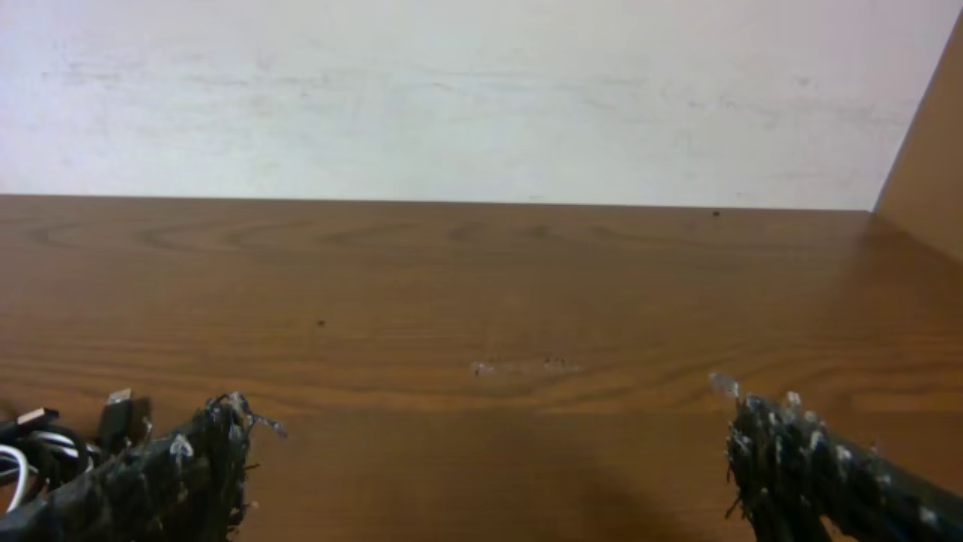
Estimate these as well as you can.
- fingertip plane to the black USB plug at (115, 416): 0.152 meters
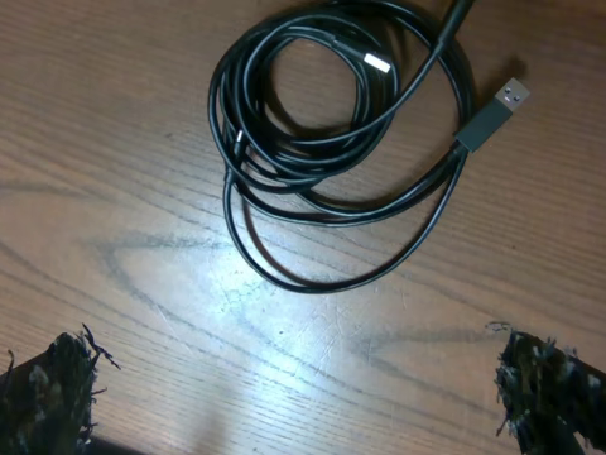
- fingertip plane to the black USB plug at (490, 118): 0.142 meters
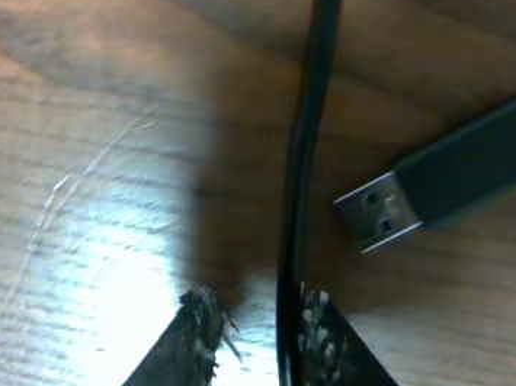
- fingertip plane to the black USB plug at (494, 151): 0.014 meters
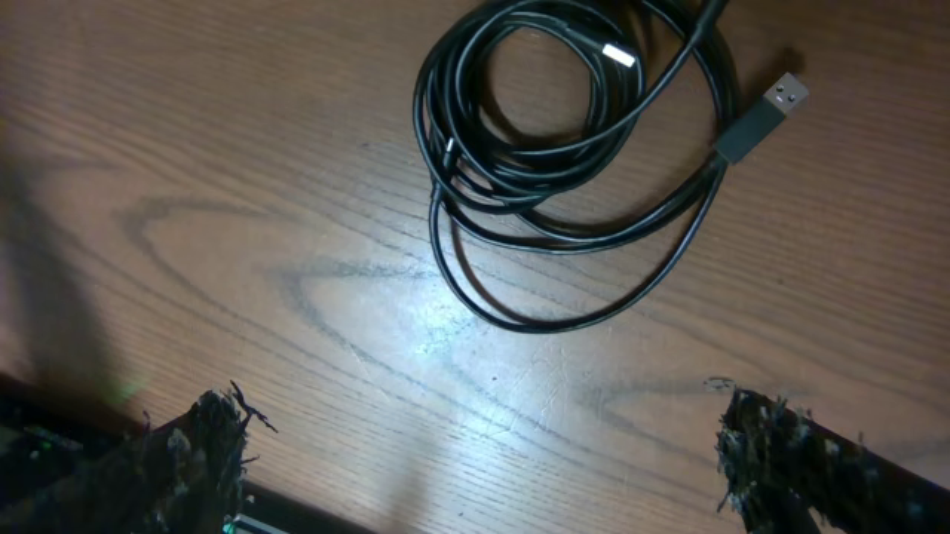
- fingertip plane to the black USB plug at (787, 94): 0.137 meters
